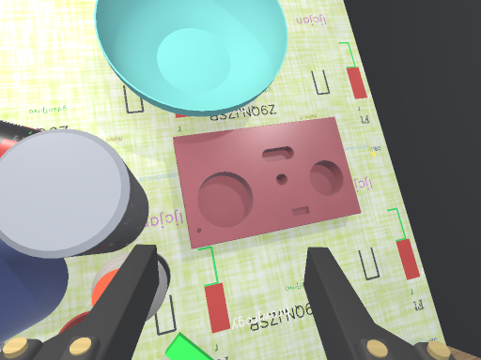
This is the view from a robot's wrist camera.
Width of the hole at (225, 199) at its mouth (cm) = 5.1
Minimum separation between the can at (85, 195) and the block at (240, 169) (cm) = 3.1
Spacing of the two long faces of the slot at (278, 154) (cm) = 1.3
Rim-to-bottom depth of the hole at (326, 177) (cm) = 1.7
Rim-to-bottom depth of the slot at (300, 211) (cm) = 0.5
